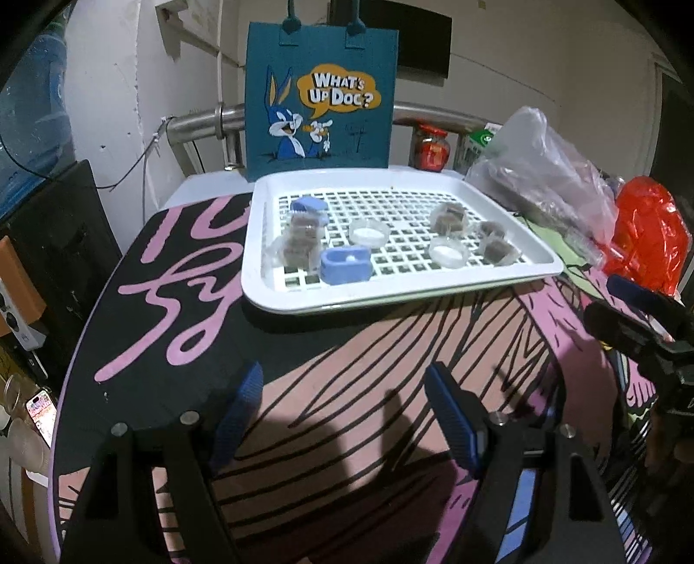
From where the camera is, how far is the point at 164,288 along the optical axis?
0.678 ft

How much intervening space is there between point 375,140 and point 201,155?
0.47 metres

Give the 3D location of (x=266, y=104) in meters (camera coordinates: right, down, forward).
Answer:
(-0.127, -0.310, 0.343)

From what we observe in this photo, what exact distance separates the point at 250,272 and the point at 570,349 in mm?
283

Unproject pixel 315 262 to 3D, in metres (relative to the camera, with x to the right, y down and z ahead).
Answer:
(-0.023, -0.026, 0.218)

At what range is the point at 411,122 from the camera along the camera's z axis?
1.636 ft

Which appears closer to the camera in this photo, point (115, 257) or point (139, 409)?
point (139, 409)

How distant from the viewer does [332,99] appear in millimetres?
367

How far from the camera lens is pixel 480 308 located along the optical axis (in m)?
0.21

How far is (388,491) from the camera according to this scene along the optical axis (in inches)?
4.29

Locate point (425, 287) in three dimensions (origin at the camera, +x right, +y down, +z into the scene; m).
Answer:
(0.054, -0.004, 0.172)

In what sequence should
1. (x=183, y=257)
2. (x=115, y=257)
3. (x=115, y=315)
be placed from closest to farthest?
(x=115, y=315), (x=183, y=257), (x=115, y=257)

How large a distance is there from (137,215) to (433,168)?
606mm

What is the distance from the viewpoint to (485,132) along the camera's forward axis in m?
0.47

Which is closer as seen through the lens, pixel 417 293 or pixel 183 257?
pixel 417 293

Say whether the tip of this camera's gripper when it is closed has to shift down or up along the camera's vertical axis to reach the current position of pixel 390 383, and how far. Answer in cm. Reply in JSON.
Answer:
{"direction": "down", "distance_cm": 2.2}

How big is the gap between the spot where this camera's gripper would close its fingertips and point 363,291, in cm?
5.2

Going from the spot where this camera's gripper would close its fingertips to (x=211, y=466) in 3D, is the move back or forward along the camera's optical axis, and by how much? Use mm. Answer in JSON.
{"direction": "back", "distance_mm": 74}

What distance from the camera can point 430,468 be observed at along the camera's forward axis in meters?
0.12

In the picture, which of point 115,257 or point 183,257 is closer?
point 183,257

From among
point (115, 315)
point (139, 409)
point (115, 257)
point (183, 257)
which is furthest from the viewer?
point (115, 257)

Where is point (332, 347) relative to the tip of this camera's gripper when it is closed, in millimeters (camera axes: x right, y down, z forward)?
(-8, 2, 47)

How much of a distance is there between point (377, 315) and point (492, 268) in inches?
4.03

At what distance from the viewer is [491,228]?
10.43 inches

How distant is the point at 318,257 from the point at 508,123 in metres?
0.44

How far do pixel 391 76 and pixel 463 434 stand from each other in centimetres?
50.6

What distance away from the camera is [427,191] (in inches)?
14.93
